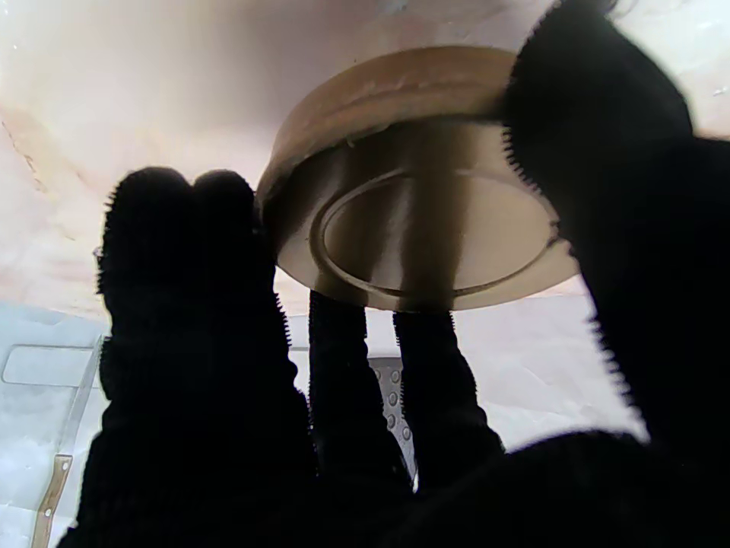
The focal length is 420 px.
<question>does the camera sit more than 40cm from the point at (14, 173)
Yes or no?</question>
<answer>No.</answer>
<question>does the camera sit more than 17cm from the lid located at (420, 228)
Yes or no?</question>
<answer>No.</answer>
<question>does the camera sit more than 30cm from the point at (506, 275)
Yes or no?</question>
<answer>No.</answer>
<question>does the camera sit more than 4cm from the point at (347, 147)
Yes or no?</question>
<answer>Yes.</answer>
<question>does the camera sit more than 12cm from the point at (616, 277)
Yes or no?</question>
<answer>No.</answer>
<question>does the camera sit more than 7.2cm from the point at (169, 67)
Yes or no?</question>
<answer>Yes.</answer>
